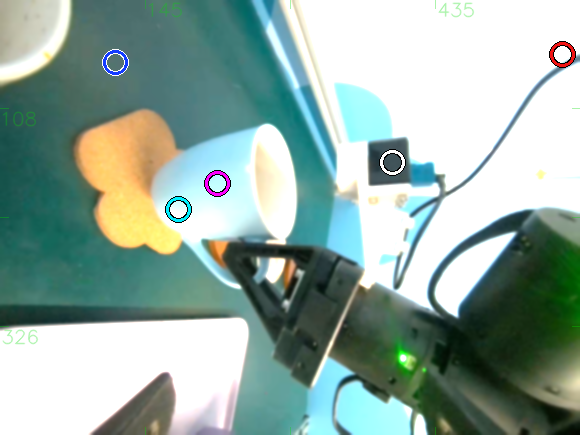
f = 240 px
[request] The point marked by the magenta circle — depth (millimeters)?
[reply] About 167 millimeters.
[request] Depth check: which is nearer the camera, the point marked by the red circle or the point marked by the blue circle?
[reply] The point marked by the blue circle.
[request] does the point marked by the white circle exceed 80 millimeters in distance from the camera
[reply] Yes.
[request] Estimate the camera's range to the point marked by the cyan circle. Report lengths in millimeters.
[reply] About 186 millimeters.
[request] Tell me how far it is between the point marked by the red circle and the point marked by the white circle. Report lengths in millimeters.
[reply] About 452 millimeters.
